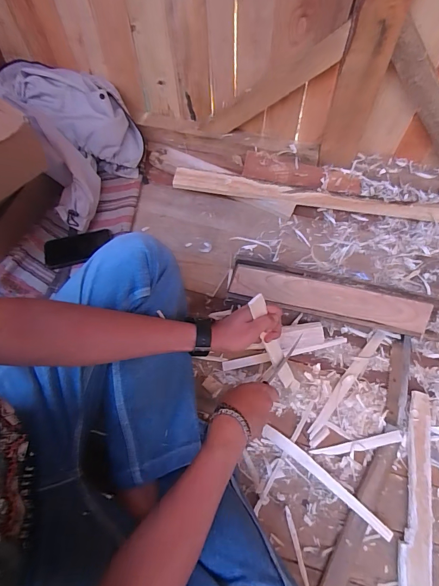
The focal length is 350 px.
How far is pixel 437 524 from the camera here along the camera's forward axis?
0.58 metres

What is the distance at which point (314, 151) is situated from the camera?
88.4cm

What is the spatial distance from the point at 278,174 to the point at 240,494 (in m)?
0.67

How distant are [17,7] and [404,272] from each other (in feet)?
3.54

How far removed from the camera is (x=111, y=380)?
1.706 ft

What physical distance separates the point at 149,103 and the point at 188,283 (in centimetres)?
52.3

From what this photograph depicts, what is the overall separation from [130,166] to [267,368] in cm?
59.1

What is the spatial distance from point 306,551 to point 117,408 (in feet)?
1.25

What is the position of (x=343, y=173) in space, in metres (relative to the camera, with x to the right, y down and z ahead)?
(0.304, -0.295, 0.869)

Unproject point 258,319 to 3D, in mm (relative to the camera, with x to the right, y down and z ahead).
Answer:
(56, 39, 513)

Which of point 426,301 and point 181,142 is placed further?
point 181,142

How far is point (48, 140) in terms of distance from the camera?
797 millimetres

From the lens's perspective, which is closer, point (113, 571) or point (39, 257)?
point (113, 571)

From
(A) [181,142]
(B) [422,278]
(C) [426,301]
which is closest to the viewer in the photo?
(C) [426,301]

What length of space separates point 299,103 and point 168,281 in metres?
0.55

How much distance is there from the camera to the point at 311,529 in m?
0.58

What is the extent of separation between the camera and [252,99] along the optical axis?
818mm

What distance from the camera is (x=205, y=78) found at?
0.84m

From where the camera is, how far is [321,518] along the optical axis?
58.5 cm

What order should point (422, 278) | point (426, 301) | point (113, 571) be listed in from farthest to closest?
point (422, 278) > point (426, 301) > point (113, 571)

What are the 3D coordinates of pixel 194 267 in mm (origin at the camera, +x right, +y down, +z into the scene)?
(-56, -56, 787)

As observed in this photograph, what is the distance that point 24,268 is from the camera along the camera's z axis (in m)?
0.77

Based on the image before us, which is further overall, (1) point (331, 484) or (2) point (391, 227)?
(2) point (391, 227)
